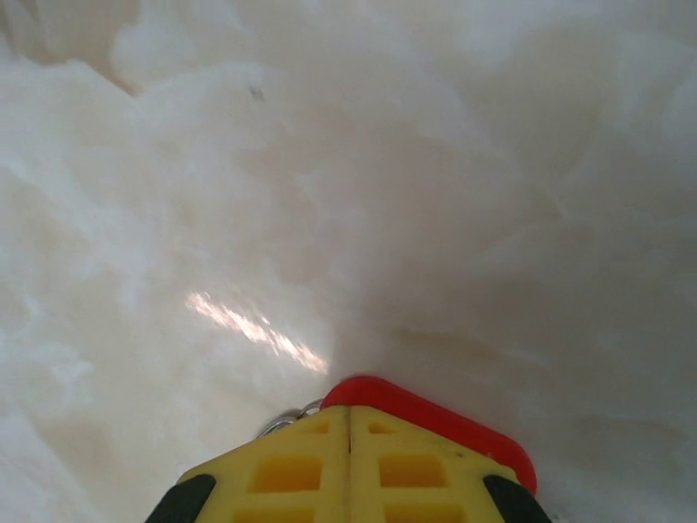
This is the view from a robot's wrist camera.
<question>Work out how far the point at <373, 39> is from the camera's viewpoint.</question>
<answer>Estimated at 8 centimeters.</answer>
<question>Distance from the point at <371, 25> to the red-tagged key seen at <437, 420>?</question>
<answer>approx 8 centimeters</answer>
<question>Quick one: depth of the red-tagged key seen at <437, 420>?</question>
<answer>9 centimeters from the camera.</answer>
